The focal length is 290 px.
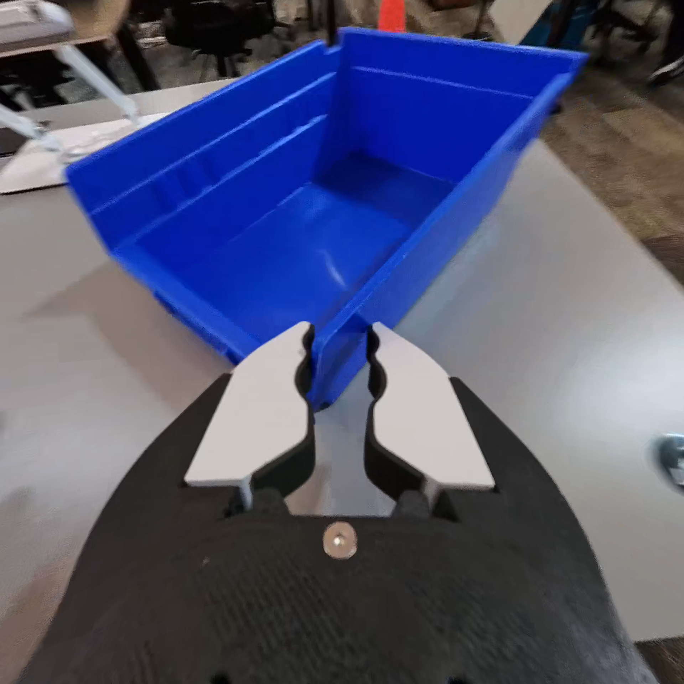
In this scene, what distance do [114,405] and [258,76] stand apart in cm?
27.7

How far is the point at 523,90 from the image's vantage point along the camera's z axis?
0.708 feet

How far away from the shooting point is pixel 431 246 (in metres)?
0.16

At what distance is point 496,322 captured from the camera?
0.21 metres

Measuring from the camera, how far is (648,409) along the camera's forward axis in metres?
0.17

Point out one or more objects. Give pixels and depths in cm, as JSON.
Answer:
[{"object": "bin", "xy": [425, 122], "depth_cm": 27.2}]

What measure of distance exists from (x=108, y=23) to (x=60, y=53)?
0.08 metres

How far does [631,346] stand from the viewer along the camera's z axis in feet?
0.64

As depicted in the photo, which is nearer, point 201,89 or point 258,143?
point 258,143

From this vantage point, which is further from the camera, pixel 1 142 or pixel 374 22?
pixel 374 22

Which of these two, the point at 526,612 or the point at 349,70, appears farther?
the point at 349,70

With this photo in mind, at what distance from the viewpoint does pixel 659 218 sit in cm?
119.8

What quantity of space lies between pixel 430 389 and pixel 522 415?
0.13 metres

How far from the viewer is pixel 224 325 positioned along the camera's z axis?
0.16m

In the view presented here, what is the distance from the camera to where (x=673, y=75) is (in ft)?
5.63

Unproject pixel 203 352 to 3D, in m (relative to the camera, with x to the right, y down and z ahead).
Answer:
(-0.107, 0.008, 0.222)

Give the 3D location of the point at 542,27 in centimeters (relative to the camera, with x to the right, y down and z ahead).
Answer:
(124.0, -195.1, 177.9)

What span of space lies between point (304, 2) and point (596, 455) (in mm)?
5176
